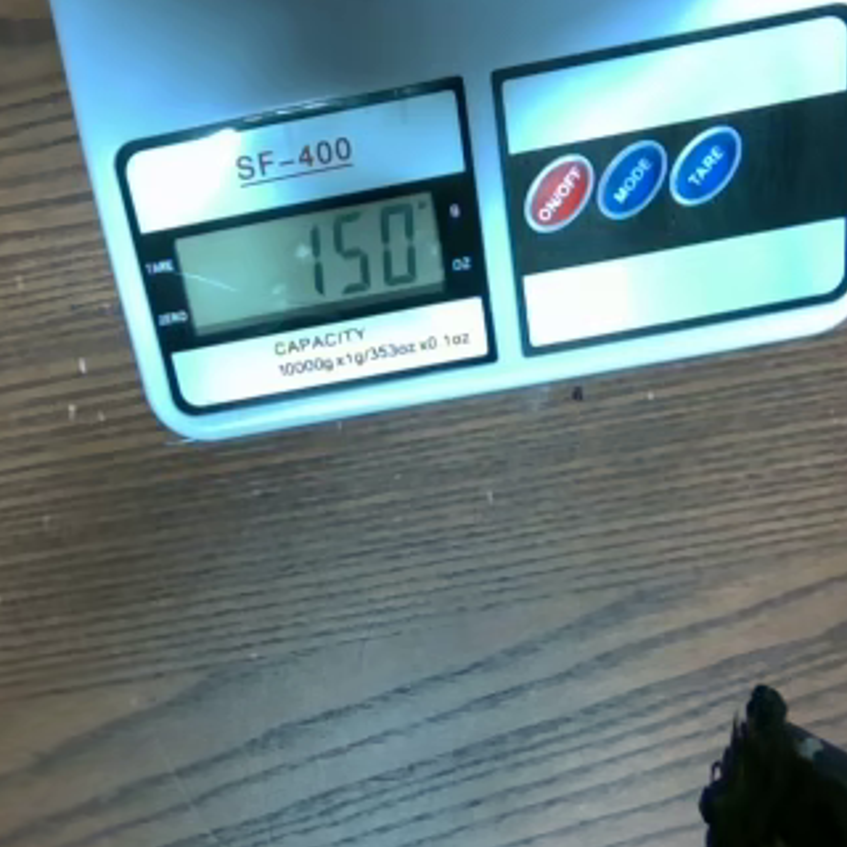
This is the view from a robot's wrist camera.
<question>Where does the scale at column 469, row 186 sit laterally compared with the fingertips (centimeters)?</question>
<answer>Right by 2.8 cm</answer>
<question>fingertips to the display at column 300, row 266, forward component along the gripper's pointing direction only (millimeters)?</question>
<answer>About 102 mm</answer>
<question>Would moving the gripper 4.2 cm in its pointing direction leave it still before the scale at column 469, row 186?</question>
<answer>Yes</answer>
